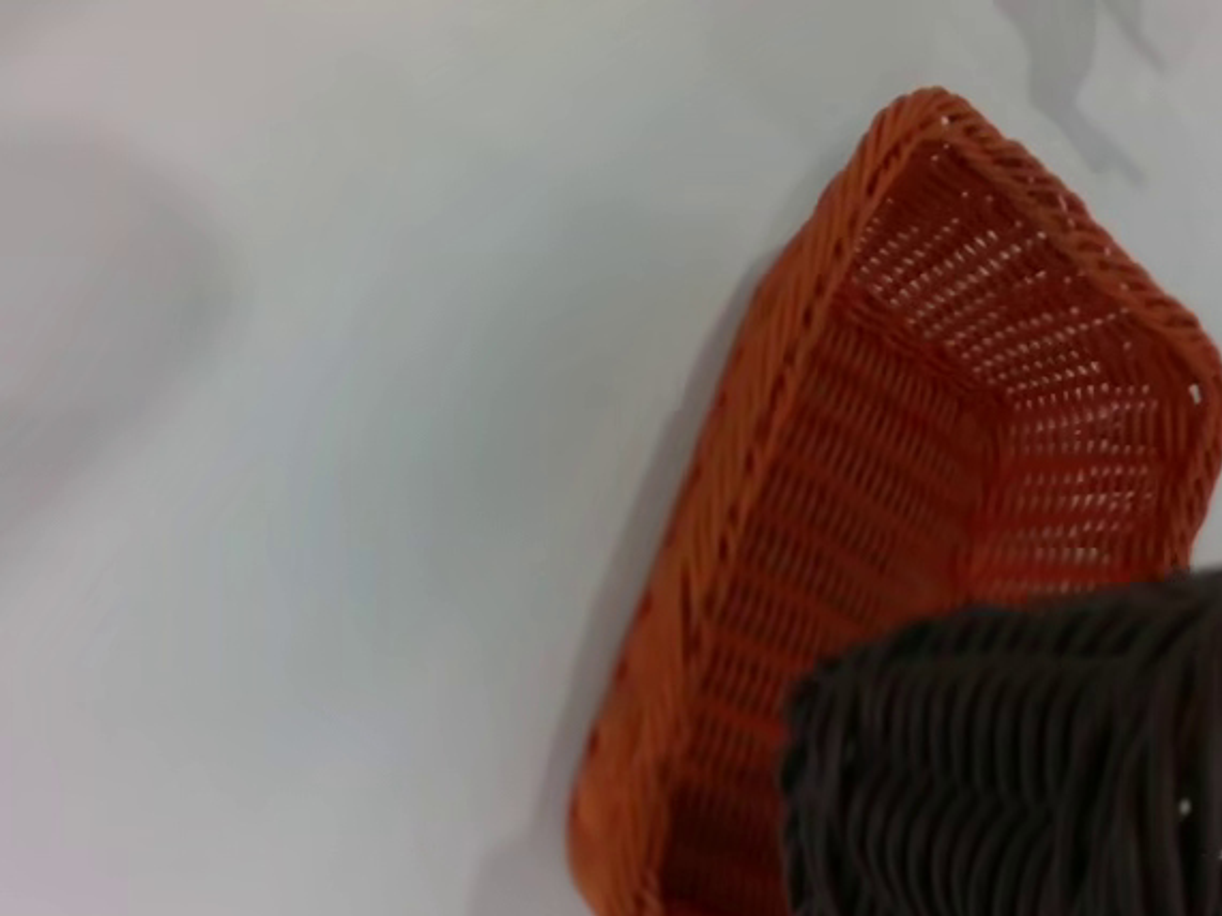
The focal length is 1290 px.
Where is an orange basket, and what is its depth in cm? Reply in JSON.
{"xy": [942, 471], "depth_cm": 52.1}
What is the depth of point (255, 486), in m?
0.362
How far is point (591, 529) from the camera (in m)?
0.425
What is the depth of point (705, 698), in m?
0.442
